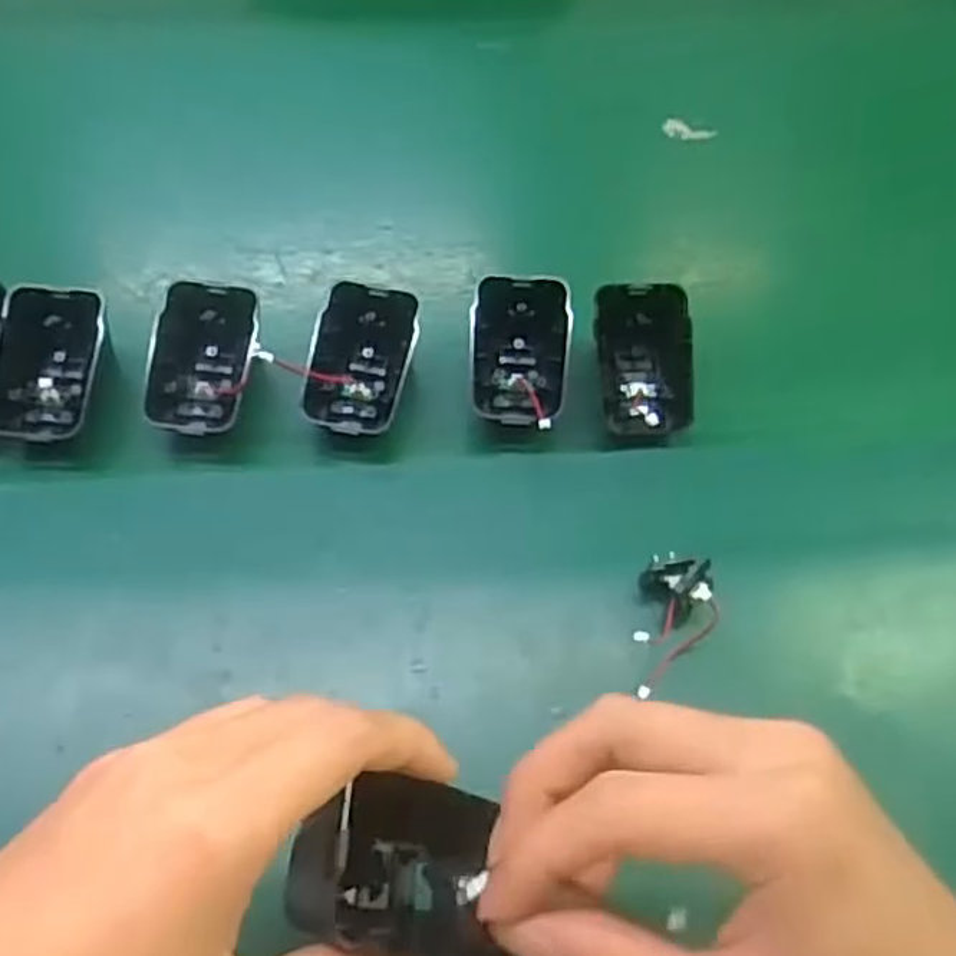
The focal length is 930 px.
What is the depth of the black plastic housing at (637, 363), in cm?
43.1
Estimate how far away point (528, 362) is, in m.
0.42
